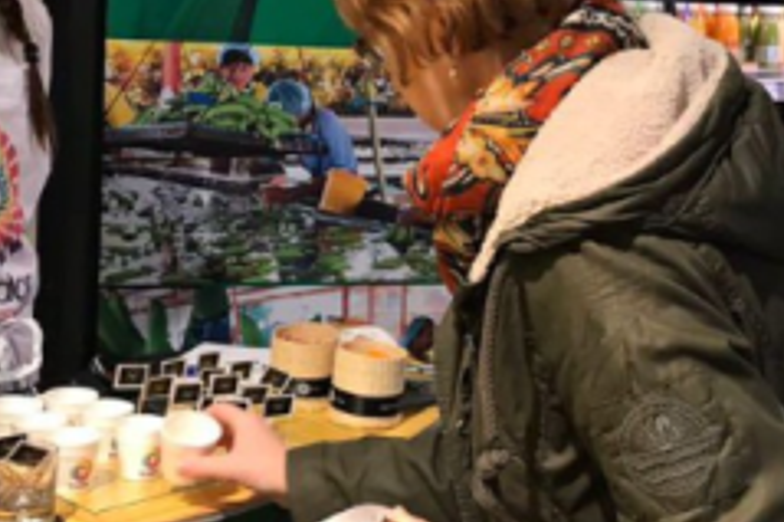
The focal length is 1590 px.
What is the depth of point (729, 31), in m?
4.49
